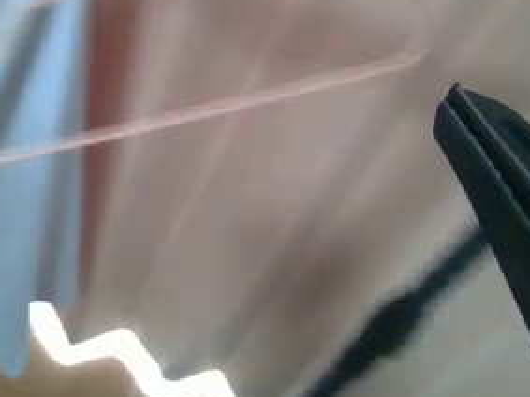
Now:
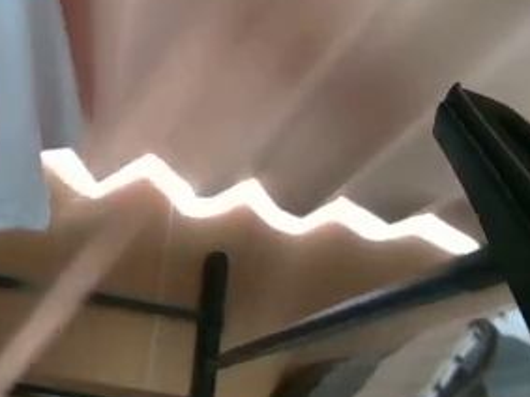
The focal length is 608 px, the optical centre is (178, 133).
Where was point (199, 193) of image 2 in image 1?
[164, 373]
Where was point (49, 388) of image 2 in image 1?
out of view
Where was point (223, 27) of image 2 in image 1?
[199, 203]
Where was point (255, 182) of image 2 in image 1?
[219, 374]
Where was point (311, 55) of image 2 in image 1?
[271, 239]
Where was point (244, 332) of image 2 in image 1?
out of view
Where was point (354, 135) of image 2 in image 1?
[310, 331]
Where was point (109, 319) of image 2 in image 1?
out of view
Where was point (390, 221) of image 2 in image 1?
out of view
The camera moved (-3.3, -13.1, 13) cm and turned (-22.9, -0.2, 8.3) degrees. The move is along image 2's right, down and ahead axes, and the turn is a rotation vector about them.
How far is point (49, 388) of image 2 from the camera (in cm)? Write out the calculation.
In image 1: out of view, so can't triangulate
Depth ≈ 96.1 cm
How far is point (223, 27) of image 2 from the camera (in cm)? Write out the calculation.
In image 1: (199, 203)
Lens distortion: small
Without the rotation = (199, 203) rotated by (22.9, 0.2, -8.3) degrees = (194, -48)
Parallax in y = -48 - 27 = -75 px
Pixels from centre = -48 - 133 = -181 px
Depth = (focal length · move down - pixels from centre · move ahead) / parallax = (608 · (-13.1) - (-181) · 13) / (-75) = (-7964.8 - (-2353)) / (-75) = -5611.8 / (-75) = 74.8 cm
